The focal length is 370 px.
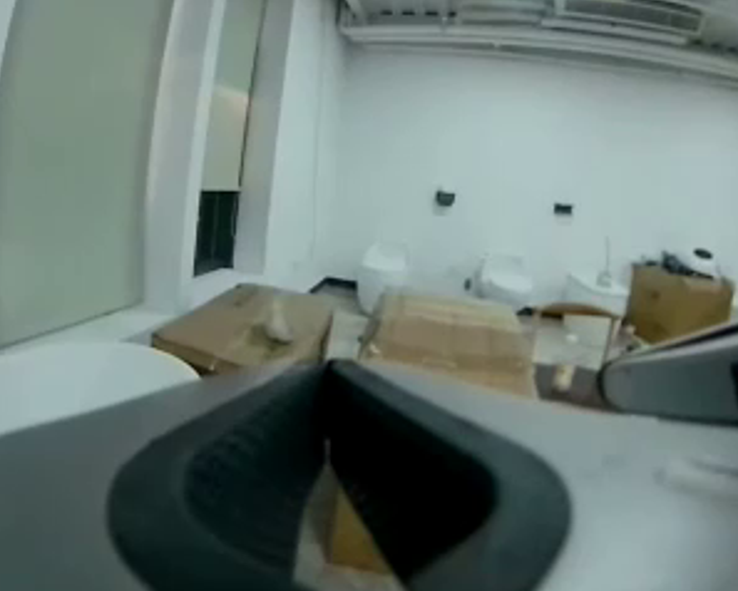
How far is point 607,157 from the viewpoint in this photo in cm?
338.9

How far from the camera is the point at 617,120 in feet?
10.719

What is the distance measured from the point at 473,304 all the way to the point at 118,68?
5.672 feet

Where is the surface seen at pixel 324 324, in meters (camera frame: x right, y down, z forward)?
(-0.178, 0.118, 1.545)

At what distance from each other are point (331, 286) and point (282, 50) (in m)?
2.434

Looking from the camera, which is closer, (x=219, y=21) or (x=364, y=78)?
(x=219, y=21)

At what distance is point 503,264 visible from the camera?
354.6 cm

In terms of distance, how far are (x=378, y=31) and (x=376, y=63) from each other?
444 millimetres

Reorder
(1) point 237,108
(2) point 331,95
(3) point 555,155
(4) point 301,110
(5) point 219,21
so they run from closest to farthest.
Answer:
(5) point 219,21 < (1) point 237,108 < (4) point 301,110 < (2) point 331,95 < (3) point 555,155

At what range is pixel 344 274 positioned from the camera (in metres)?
4.003

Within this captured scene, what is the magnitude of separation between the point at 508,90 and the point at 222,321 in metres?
3.482

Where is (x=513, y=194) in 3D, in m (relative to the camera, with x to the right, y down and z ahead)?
(1.468, -0.947, 3.601)

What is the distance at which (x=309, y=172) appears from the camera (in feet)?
9.608

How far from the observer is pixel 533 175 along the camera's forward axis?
3524 mm

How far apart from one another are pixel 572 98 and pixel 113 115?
3994 millimetres

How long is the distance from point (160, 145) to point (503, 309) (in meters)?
1.637

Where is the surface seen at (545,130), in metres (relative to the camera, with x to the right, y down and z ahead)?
(1.830, -1.555, 3.380)

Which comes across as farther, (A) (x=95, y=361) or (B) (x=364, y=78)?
(B) (x=364, y=78)

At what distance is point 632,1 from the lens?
2193 mm

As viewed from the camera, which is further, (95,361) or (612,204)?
(612,204)

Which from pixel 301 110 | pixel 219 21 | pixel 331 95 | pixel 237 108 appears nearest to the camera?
pixel 219 21

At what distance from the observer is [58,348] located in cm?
95.6

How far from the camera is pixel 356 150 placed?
362.7 centimetres
